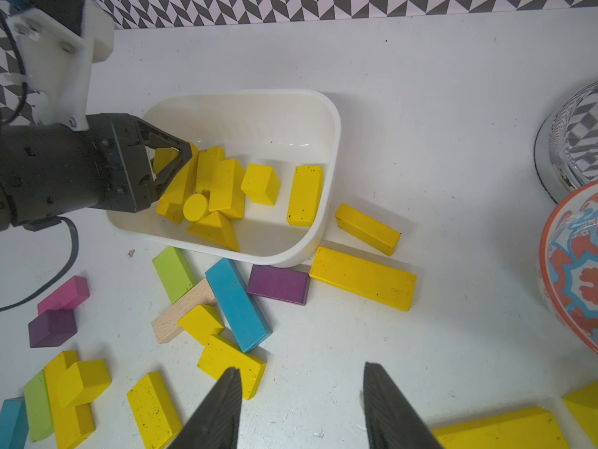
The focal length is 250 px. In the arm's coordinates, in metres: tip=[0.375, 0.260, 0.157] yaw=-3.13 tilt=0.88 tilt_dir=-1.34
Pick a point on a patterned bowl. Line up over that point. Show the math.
Patterned bowl: pixel (573, 265)
Spot straight below the gripper: (330, 357)
Offset right in the picture ≈ 0.192 m
Offset up in the picture ≈ 0.064 m
Picture right, in the arm's axes = (cos(yaw), sin(yaw)) = (cos(-3.13), sin(-3.13)) = (-1.000, -0.012)
Picture up, in the arm's axes = (-sin(yaw), cos(yaw)) = (0.012, -1.000)
Move = offset right × picture right + offset up × picture up = 0.192 × (-1.000, -0.012) + 0.064 × (0.012, -1.000) = (-0.191, -0.066) m
Goal = tip + move = (0.375, 0.260) + (-0.191, -0.066) = (0.184, 0.194) m
Distance to move = √((-0.191)² + (-0.066)²) = 0.202 m
Lined up before the move (within 0.02 m)? 0.202 ≥ 0.02, so no
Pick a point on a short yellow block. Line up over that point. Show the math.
Short yellow block: pixel (386, 284)
Spot straight below the gripper: (330, 357)
Offset right in the picture ≈ 0.054 m
Offset up in the picture ≈ 0.056 m
Picture right, in the arm's axes = (cos(yaw), sin(yaw)) = (cos(-3.13), sin(-3.13)) = (-1.000, -0.012)
Picture up, in the arm's axes = (-sin(yaw), cos(yaw)) = (0.012, -1.000)
Move = offset right × picture right + offset up × picture up = 0.054 × (-1.000, -0.012) + 0.056 × (0.012, -1.000) = (-0.053, -0.057) m
Goal = tip + move = (0.375, 0.260) + (-0.053, -0.057) = (0.322, 0.203) m
Distance to move = √((-0.053)² + (-0.057)²) = 0.078 m
Lined up before the move (within 0.02 m)? 0.078 ≥ 0.02, so no
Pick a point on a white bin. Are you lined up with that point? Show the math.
White bin: pixel (276, 128)
Spot straight below the gripper: (330, 357)
Offset right in the picture ≈ -0.042 m
Offset up in the picture ≈ 0.226 m
Picture right, in the arm's axes = (cos(yaw), sin(yaw)) = (cos(-3.13), sin(-3.13)) = (-1.000, -0.012)
Picture up, in the arm's axes = (-sin(yaw), cos(yaw)) = (0.012, -1.000)
Move = offset right × picture right + offset up × picture up = -0.042 × (-1.000, -0.012) + 0.226 × (0.012, -1.000) = (0.045, -0.225) m
Goal = tip + move = (0.375, 0.260) + (0.045, -0.225) = (0.420, 0.035) m
Distance to move = √(0.045² + (-0.225)²) = 0.229 m
Lined up (within 0.02 m)? 0.229 ≥ 0.02, so no
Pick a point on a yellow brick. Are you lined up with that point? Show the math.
Yellow brick: pixel (221, 356)
Spot straight below the gripper: (330, 357)
Offset right in the picture ≈ -0.100 m
Offset up in the picture ≈ -0.001 m
Picture right, in the arm's axes = (cos(yaw), sin(yaw)) = (cos(-3.13), sin(-3.13)) = (-1.000, -0.012)
Picture up, in the arm's axes = (-sin(yaw), cos(yaw)) = (0.012, -1.000)
Move = offset right × picture right + offset up × picture up = -0.100 × (-1.000, -0.012) + (-0.001) × (0.012, -1.000) = (0.100, 0.002) m
Goal = tip + move = (0.375, 0.260) + (0.100, 0.002) = (0.475, 0.262) m
Distance to move = √(0.100² + 0.002²) = 0.100 m
Lined up (within 0.02 m)? 0.100 ≥ 0.02, so no
